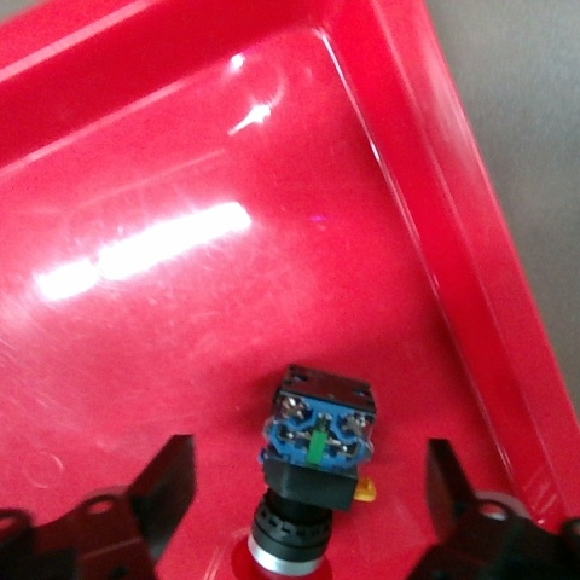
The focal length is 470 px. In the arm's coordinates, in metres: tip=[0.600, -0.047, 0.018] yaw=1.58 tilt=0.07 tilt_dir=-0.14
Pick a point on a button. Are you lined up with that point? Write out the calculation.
Button: at (314, 451)
Where the gripper would land: (310, 472)
Offset right in the image ≈ 0.003 m
Offset up in the image ≈ 0.013 m
Image right, in the arm's axes = (cos(yaw), sin(yaw)) = (cos(1.58), sin(1.58)) = (-0.009, 1.000)
Image up, in the arm's axes = (-sin(yaw), cos(yaw)) = (-1.000, -0.009)
Move = offset right × image right + offset up × image up = 0.003 × (-0.009, 1.000) + 0.013 × (-1.000, -0.009) = (-0.013, 0.003) m
New position = tip + move = (0.600, -0.047) + (-0.013, 0.003) = (0.587, -0.044) m
Distance to move = √((-0.013)² + 0.003²) = 0.013 m
Lined up (within 0.02 m)? 0.013 < 0.02, so yes
